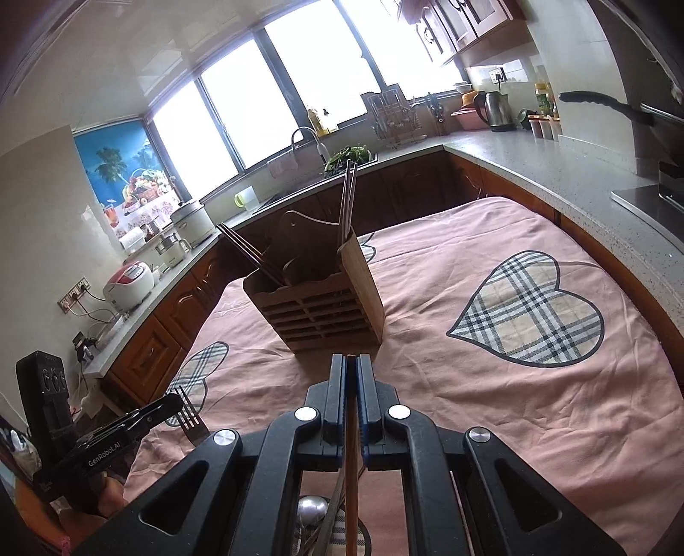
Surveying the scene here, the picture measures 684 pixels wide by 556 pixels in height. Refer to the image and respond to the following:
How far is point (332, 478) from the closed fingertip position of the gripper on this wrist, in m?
0.163

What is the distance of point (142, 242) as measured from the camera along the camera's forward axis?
4.721ft

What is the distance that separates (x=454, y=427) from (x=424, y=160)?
124.7 cm

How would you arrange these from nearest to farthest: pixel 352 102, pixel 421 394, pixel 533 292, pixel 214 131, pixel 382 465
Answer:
pixel 382 465 < pixel 421 394 < pixel 533 292 < pixel 352 102 < pixel 214 131

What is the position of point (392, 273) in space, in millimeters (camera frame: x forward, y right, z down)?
(450, 77, -33)

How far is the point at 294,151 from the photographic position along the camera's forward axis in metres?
1.651

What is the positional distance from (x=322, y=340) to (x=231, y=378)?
0.581 ft

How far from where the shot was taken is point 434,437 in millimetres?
62

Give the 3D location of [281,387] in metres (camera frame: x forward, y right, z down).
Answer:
(0.334, -0.089, 0.128)

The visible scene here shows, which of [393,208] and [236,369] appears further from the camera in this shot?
[393,208]

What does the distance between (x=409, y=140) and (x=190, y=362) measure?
161.3cm

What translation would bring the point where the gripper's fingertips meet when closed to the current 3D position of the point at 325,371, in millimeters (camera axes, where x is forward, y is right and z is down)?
(202, -31, 65)

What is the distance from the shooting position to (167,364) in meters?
0.972

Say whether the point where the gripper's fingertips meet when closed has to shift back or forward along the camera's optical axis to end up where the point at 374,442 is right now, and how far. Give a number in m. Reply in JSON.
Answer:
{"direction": "back", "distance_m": 0.062}

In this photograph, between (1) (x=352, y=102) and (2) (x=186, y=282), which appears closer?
(2) (x=186, y=282)

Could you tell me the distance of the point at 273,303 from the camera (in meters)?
0.328

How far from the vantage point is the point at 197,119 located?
1.661 meters

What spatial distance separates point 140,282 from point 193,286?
31.1 centimetres

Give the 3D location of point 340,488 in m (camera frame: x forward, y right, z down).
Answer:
(0.197, -0.007, 0.182)

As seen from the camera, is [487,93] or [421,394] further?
[487,93]

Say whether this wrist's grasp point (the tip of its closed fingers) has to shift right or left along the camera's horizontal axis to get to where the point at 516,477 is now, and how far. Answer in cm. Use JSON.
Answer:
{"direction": "right", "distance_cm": 4.1}

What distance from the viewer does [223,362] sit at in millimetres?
437

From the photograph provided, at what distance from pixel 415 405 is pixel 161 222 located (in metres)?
2.366

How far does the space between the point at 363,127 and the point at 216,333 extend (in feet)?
5.272

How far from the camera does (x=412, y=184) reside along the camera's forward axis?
123.0 centimetres

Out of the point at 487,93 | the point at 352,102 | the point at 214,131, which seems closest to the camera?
the point at 487,93

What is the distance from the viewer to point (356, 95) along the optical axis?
1542 millimetres
